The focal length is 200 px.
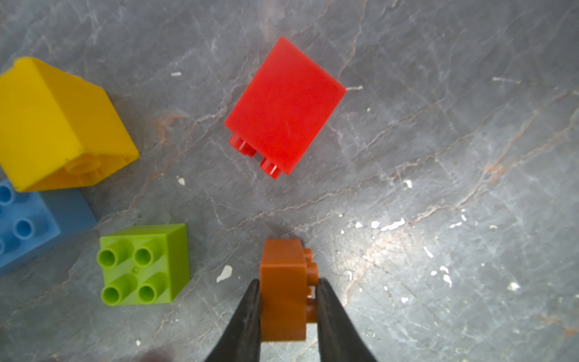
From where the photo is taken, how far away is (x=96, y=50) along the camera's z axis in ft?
0.348

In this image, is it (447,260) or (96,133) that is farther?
(447,260)

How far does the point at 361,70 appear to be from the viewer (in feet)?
0.352

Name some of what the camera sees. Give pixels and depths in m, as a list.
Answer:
- orange brick (280, 259): 0.086 m
- loose red brick (285, 106): 0.078 m

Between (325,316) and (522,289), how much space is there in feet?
0.426

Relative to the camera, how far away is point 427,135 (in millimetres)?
110

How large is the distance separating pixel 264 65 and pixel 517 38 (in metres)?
0.136

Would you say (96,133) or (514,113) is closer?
(96,133)

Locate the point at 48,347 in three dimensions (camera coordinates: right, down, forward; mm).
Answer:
(-138, 88, 116)

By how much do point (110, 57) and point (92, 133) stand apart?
4.7 cm

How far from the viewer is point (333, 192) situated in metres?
0.112

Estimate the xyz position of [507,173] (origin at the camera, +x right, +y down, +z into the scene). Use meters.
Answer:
(0.121, -0.005, 0.111)

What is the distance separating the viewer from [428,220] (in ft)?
0.371

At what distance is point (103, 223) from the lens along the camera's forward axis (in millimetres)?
113

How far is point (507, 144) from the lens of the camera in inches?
4.34

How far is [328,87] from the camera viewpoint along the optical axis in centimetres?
7.7

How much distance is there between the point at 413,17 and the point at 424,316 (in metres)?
0.155

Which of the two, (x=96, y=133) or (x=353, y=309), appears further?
(x=353, y=309)
